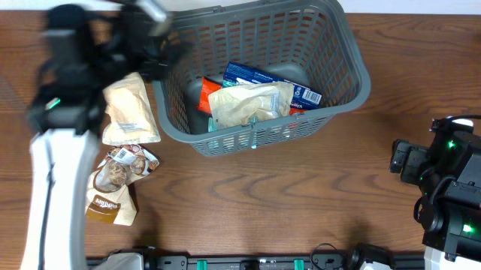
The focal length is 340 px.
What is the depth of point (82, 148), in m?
0.418
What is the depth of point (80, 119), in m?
0.421
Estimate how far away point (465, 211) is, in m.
0.433
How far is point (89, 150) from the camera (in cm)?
43.4
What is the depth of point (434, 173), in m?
0.536
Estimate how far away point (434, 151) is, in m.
0.589
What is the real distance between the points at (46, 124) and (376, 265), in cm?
62.3
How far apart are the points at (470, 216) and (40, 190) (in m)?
0.523
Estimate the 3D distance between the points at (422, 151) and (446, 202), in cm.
16.0
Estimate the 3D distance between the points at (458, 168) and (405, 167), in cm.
14.1
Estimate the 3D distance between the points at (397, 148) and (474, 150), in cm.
17.6
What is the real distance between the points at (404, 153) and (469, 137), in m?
0.140
